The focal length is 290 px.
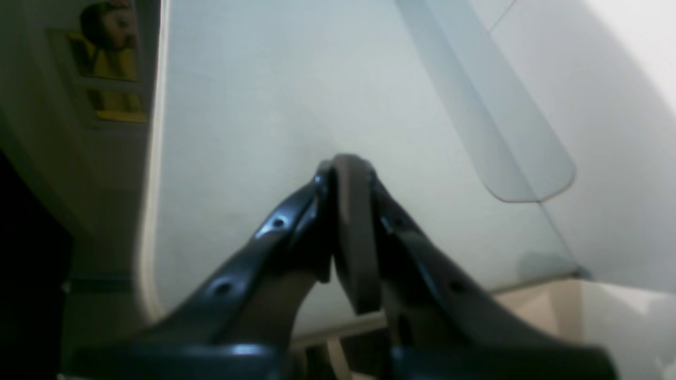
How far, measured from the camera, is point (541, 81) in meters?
0.396

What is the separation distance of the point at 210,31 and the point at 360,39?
0.196 m

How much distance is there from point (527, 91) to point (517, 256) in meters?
0.246

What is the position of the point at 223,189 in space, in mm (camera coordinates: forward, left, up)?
(245, 103, 3)

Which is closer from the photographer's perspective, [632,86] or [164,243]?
[164,243]

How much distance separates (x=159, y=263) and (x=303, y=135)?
17.1cm

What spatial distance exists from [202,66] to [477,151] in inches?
13.84

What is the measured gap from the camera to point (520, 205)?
0.375 metres

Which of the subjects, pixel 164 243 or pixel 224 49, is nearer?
pixel 164 243

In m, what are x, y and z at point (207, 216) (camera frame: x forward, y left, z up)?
(0.231, 0.110, -0.019)

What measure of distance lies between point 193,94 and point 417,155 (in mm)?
249

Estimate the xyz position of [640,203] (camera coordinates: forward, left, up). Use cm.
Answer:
(30.0, -31.6, -1.1)

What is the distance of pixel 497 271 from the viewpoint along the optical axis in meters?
0.305

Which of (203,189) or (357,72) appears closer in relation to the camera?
(203,189)

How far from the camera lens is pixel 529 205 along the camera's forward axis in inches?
15.19

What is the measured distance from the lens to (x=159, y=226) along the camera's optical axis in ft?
0.704

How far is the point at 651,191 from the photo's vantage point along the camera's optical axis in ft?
0.957

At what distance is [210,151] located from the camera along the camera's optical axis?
0.837 ft

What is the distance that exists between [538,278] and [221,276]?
36.4 cm

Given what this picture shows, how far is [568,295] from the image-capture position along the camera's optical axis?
0.369 metres

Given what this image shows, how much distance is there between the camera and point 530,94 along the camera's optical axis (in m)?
0.410
